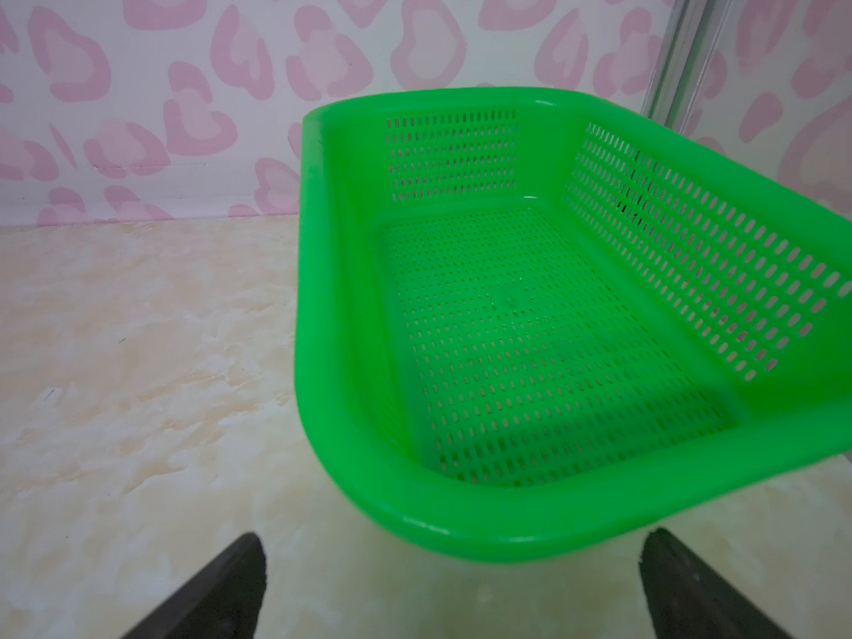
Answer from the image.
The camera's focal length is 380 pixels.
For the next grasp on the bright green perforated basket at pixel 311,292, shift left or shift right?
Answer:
Left
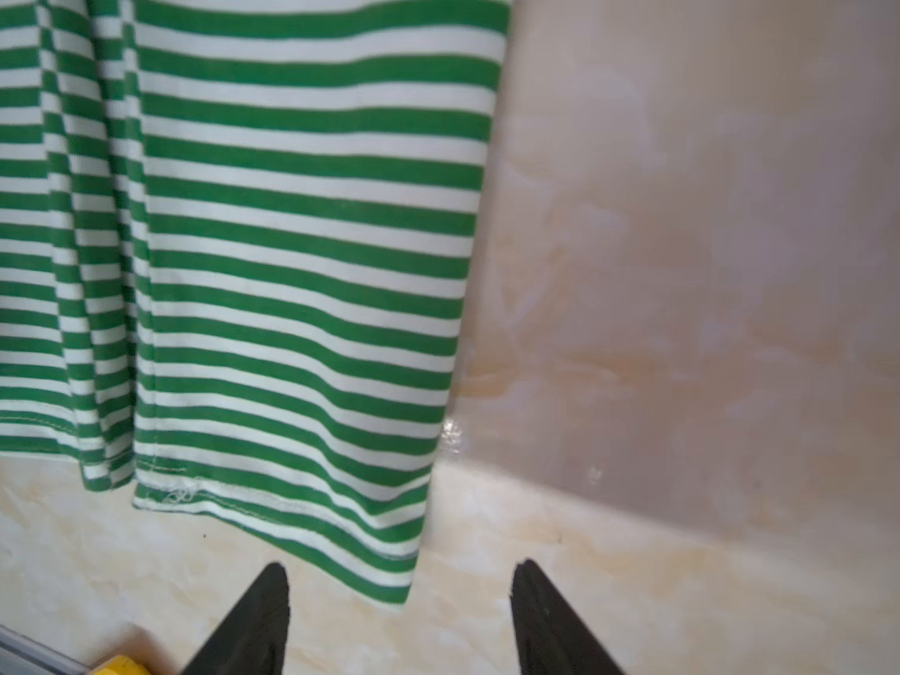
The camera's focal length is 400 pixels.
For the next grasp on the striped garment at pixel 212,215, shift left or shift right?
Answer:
Left
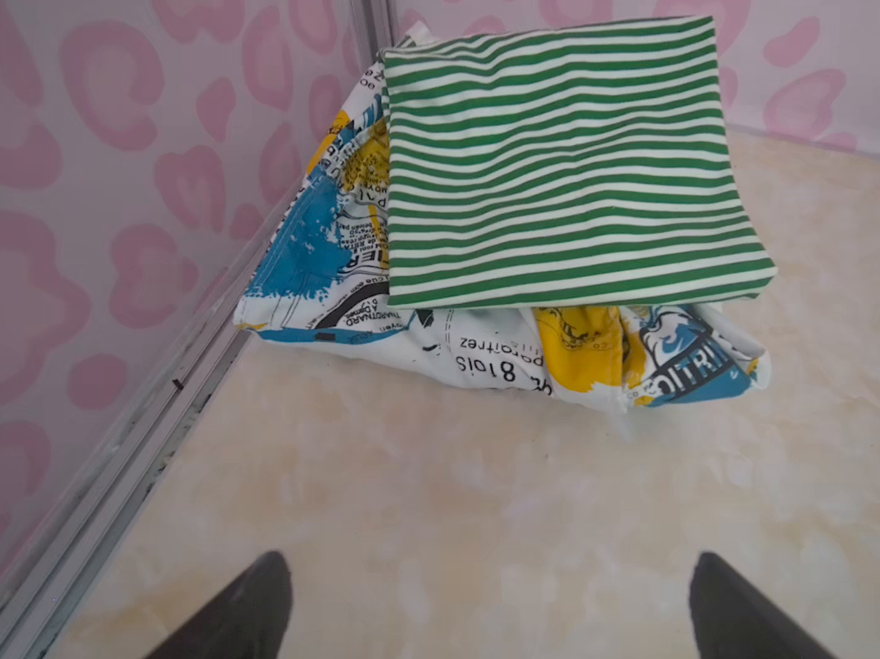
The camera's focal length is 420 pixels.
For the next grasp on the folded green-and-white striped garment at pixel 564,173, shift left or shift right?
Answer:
Right
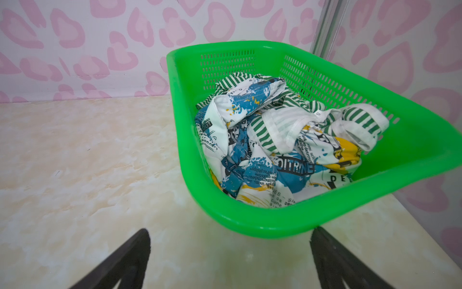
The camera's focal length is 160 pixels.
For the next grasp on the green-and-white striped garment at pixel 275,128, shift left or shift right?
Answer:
Right
